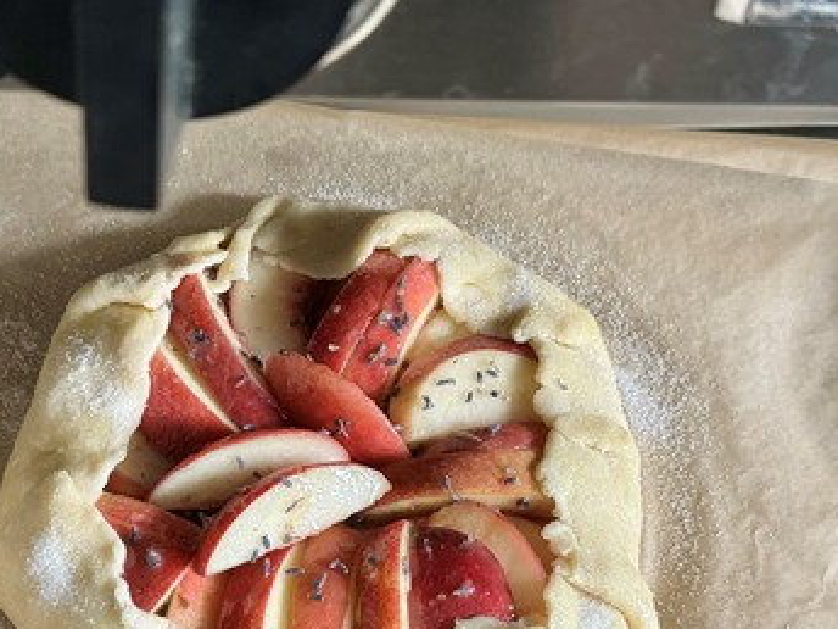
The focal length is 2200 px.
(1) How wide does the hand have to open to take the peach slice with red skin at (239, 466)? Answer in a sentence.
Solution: The peach slice with red skin at (239, 466) has a width of 0.016 m.
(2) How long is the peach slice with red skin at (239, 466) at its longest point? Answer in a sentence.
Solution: End to end, the peach slice with red skin at (239, 466) spans about 0.060 m.
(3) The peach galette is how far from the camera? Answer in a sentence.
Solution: The depth of the peach galette is 0.682 m.
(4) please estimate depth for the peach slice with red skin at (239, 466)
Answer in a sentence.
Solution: Judging by eye, the peach slice with red skin at (239, 466) is 0.692 m from the camera.
